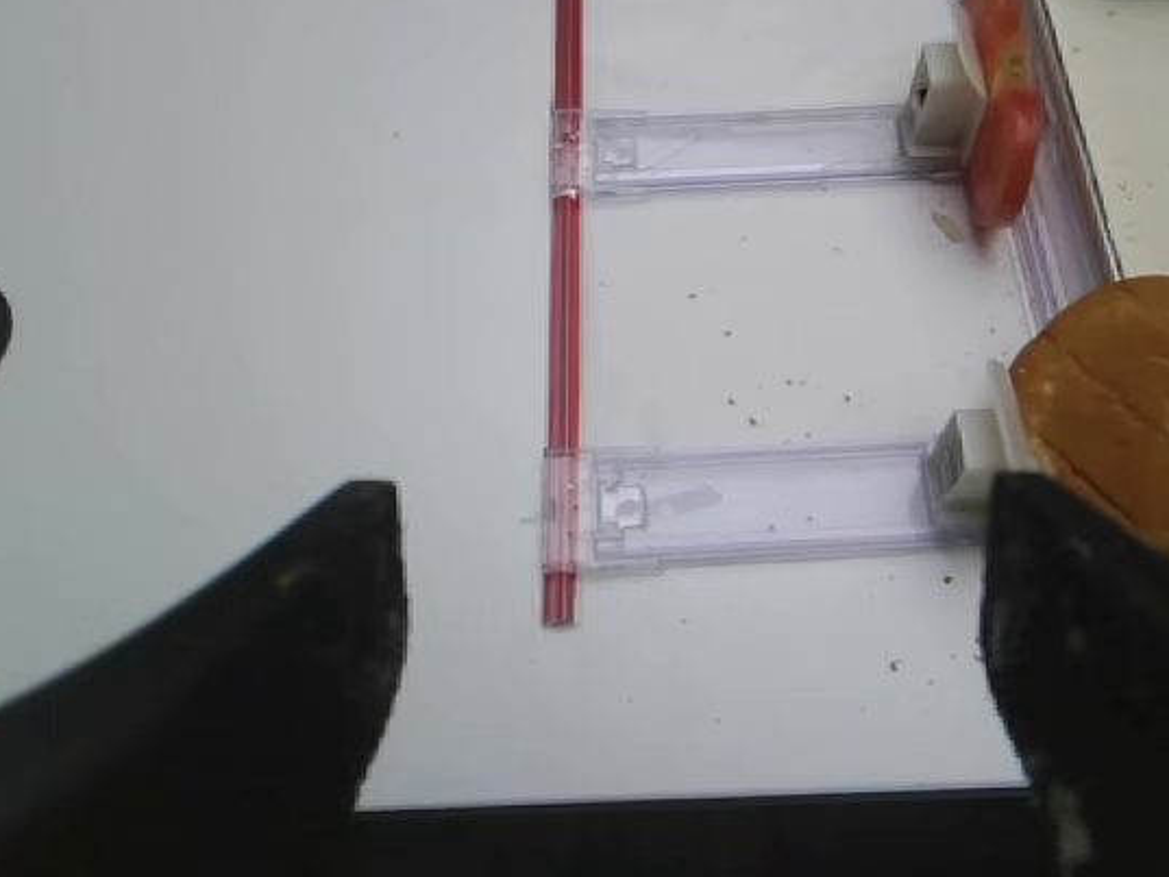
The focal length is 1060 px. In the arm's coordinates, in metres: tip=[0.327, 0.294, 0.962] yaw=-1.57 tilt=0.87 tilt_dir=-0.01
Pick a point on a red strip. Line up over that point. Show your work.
Red strip: pixel (562, 584)
Going straight down, the gripper lands at: (675, 752)
Gap right in the image: about -0.034 m
Gap up in the image: about 0.048 m
Image right, in the arm's axes = (cos(yaw), sin(yaw)) = (cos(-1.57), sin(-1.57)) = (0.001, -1.000)
Image up, in the arm's axes = (-sin(yaw), cos(yaw)) = (1.000, 0.001)
Move = gap right * image right + gap up * image up = -0.034 * (0.001, -1.000) + 0.048 * (1.000, 0.001) = (0.048, 0.034) m
Goal = tip + move = (0.327, 0.294) + (0.048, 0.034) = (0.375, 0.328) m
Distance to move = sqrt(0.048^2 + 0.034^2) = 0.059 m
Lined up before the move (within 0.02 m)? 0.059 >= 0.02, so no
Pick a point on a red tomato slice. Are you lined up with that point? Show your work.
Red tomato slice: pixel (1013, 125)
Going straight down, the gripper lands at: (675, 752)
Gap right in the image: about 0.107 m
Gap up in the image: about 0.179 m
Image right, in the arm's axes = (cos(yaw), sin(yaw)) = (cos(-1.57), sin(-1.57)) = (0.001, -1.000)
Image up, in the arm's axes = (-sin(yaw), cos(yaw)) = (1.000, 0.001)
Move = gap right * image right + gap up * image up = 0.107 * (0.001, -1.000) + 0.179 * (1.000, 0.001) = (0.179, -0.107) m
Goal = tip + move = (0.327, 0.294) + (0.179, -0.107) = (0.506, 0.187) m
Distance to move = sqrt(0.179^2 + (-0.107)^2) = 0.209 m
Lined up (within 0.02 m)? 0.209 >= 0.02, so no
